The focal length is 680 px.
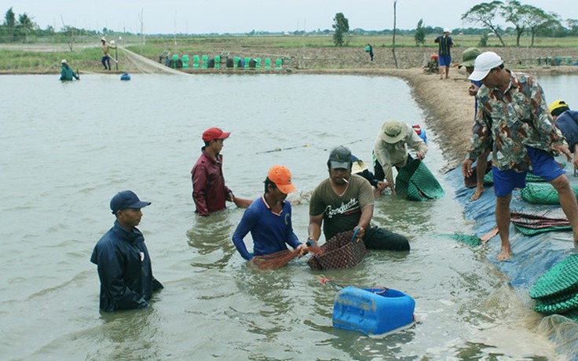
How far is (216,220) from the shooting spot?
8977 millimetres

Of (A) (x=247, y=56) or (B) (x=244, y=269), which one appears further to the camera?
(A) (x=247, y=56)

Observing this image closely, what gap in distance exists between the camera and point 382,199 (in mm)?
9805

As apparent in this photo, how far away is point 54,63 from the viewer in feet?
139

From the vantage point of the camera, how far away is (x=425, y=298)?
5.96m

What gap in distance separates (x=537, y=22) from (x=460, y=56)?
2847 centimetres

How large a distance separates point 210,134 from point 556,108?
14.2 ft

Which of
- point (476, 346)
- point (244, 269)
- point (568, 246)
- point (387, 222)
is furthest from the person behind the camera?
point (387, 222)

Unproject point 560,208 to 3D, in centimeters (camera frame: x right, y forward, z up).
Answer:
(279, 698, -29)

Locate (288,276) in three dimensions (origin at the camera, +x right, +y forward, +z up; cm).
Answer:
(0, 666, -94)

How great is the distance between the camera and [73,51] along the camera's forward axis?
5050cm

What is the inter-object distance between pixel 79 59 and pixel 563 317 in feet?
142

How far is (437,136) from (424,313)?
1073 centimetres

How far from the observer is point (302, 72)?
40750 mm

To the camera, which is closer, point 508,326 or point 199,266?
point 508,326

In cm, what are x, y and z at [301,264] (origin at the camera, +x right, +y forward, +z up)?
(13, 692, -86)

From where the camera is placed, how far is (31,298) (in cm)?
658

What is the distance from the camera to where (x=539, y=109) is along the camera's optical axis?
562cm

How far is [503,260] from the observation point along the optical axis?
6.38 meters

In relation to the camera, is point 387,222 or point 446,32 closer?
point 387,222

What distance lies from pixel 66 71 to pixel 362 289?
102ft

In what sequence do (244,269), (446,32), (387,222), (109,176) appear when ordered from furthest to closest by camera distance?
(446,32) → (109,176) → (387,222) → (244,269)

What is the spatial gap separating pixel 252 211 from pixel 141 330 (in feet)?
5.02
